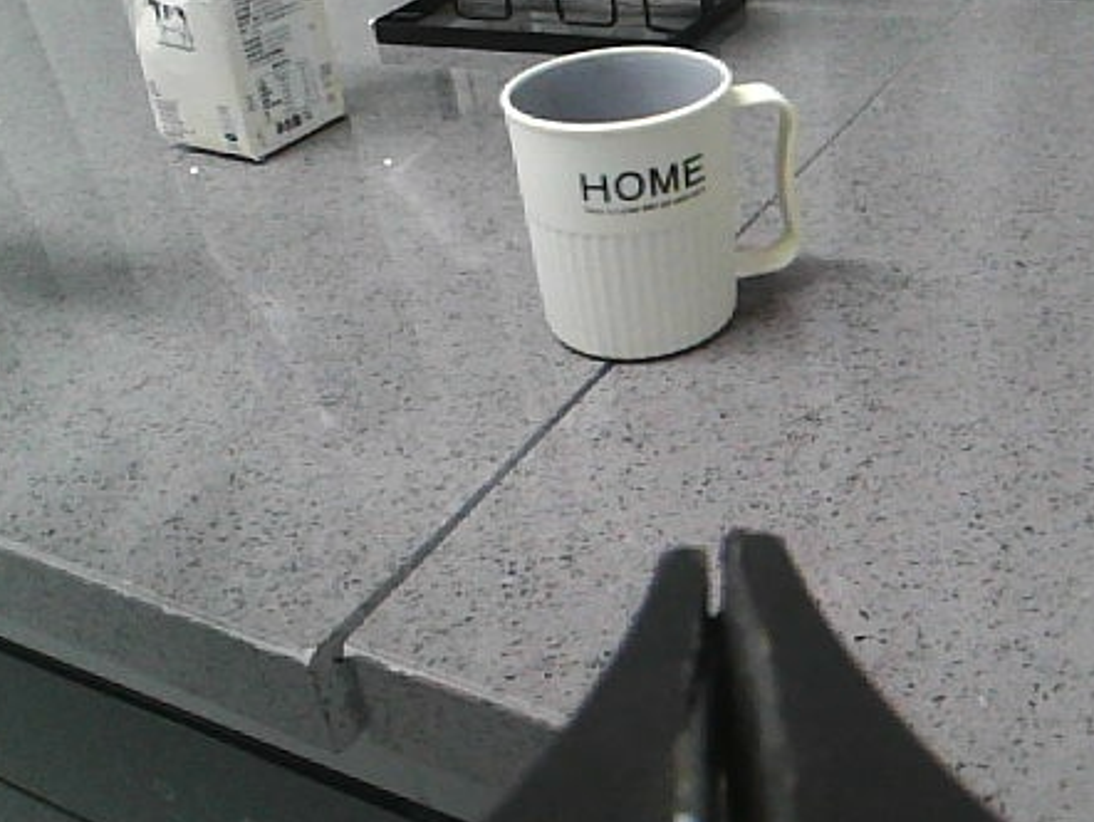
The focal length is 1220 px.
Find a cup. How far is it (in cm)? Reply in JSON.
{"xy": [624, 139], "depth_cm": 40.4}
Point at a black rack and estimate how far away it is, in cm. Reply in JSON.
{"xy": [503, 8], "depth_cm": 85.4}
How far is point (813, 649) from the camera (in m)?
0.09
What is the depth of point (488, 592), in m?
0.35
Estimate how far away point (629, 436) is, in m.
0.42
